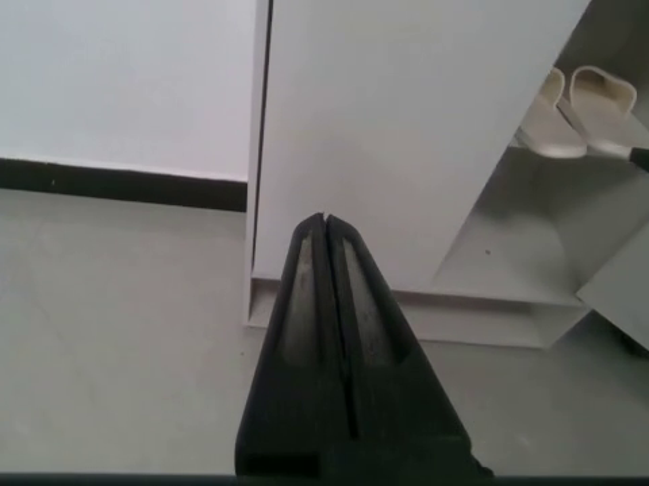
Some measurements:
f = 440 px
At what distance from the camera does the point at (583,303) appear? 16.8 in from the camera.
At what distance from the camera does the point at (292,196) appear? 12.0 in from the camera.
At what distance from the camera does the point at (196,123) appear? 18.0 in from the camera.
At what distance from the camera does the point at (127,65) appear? 16.2 in from the camera.
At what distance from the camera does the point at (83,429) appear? 14.2 in from the camera.
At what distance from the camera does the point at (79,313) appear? 16.6 in from the camera.
